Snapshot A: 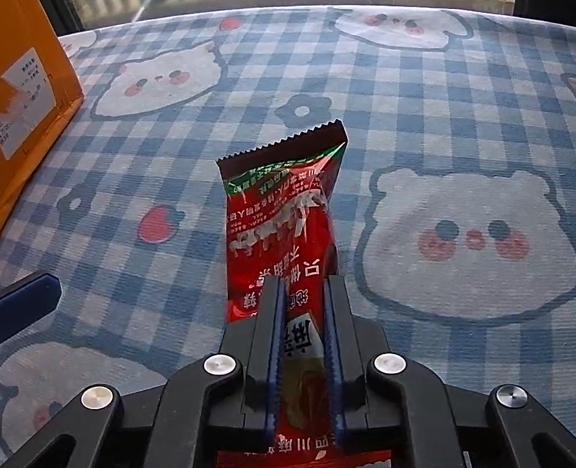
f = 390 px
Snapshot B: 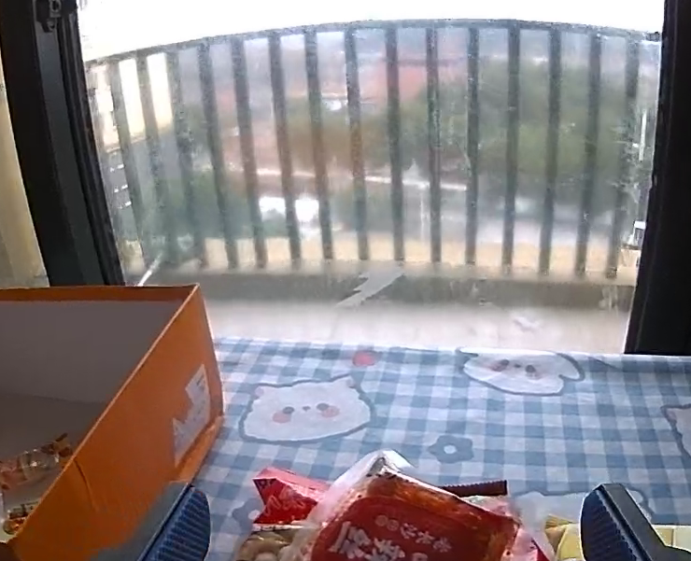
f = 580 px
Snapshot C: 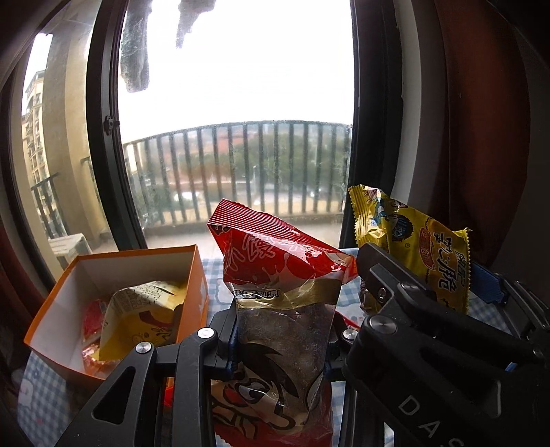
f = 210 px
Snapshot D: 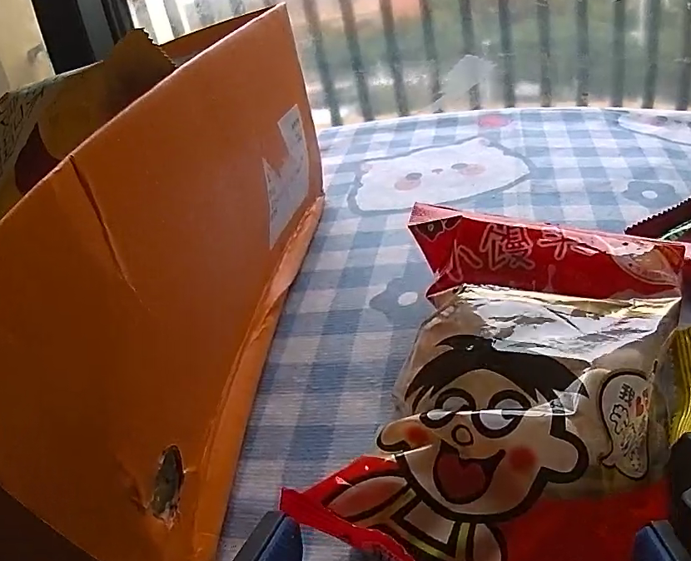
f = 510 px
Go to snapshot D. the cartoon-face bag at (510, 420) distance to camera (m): 0.104
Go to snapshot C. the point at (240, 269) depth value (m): 0.105
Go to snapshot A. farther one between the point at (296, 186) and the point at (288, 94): point at (288, 94)
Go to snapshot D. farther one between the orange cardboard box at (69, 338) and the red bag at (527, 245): red bag
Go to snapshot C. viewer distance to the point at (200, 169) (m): 0.531
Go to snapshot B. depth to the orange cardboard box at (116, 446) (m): 0.263
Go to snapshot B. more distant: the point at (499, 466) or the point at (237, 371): point at (237, 371)
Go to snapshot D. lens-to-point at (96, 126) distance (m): 0.119
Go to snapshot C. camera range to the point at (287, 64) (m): 0.406
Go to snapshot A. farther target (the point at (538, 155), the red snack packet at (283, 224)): point at (538, 155)
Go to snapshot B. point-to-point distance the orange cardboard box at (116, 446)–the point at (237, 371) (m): 0.213
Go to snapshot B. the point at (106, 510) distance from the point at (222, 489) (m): 0.113
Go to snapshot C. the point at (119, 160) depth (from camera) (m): 0.443
